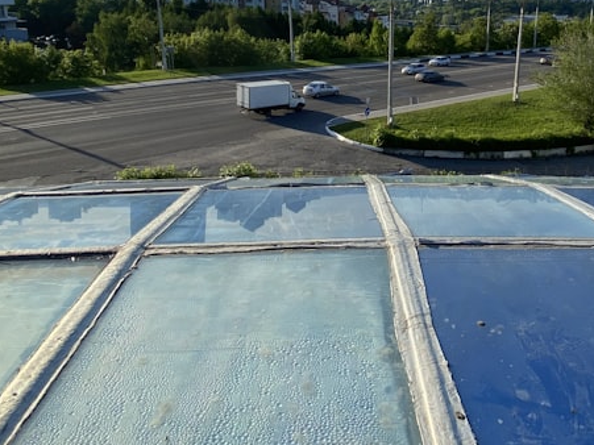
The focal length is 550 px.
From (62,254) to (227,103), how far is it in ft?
99.5

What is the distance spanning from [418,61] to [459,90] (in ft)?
49.2

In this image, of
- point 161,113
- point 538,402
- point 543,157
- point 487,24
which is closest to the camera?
point 538,402

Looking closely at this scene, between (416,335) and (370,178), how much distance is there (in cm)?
410

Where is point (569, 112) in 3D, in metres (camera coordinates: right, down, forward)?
(13.99, -5.60, 25.69)

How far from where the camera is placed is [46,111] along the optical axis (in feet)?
108

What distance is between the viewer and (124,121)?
3019 centimetres

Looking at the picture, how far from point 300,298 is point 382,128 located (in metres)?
22.4

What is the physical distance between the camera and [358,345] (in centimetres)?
353

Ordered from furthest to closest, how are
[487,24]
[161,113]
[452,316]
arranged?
1. [487,24]
2. [161,113]
3. [452,316]

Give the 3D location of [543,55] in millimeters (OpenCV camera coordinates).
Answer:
(29346, -19754, 59123)

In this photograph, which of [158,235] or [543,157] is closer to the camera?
[158,235]

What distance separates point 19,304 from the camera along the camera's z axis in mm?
4312

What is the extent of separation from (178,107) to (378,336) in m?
31.7

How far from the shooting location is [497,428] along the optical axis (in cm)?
278

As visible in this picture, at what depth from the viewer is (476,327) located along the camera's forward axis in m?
3.54

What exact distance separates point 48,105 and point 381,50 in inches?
1293

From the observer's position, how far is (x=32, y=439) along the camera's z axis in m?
3.09

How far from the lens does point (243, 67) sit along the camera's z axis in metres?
47.4

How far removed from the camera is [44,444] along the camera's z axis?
305cm

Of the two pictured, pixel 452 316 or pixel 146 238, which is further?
pixel 146 238

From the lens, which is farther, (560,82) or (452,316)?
(560,82)

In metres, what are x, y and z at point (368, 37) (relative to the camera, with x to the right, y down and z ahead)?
(7.83, -20.27, 56.63)
